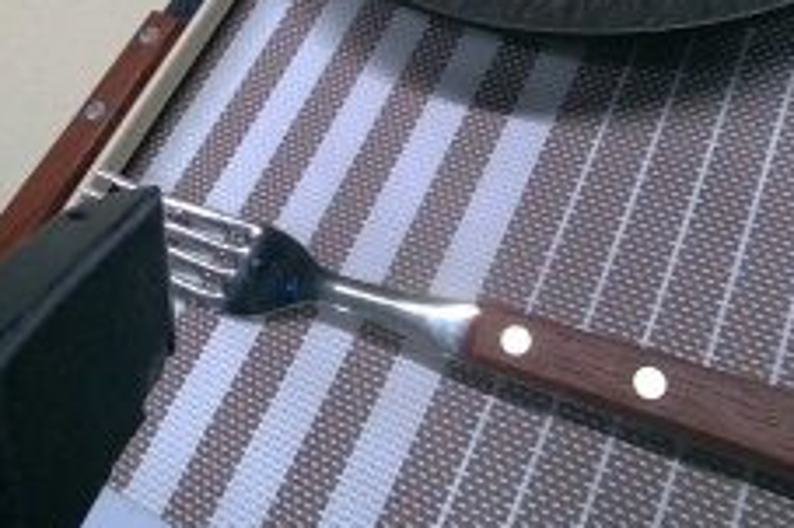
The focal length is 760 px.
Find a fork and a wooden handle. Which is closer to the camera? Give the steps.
Fork: pixel (243, 270), depth ≈ 18.6 cm
Wooden handle: pixel (753, 421), depth ≈ 14.0 cm
Comparison: 14.0 < 18.6
Closer to the camera: wooden handle
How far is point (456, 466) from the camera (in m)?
0.157
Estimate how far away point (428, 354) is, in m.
0.170
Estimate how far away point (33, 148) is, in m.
0.223
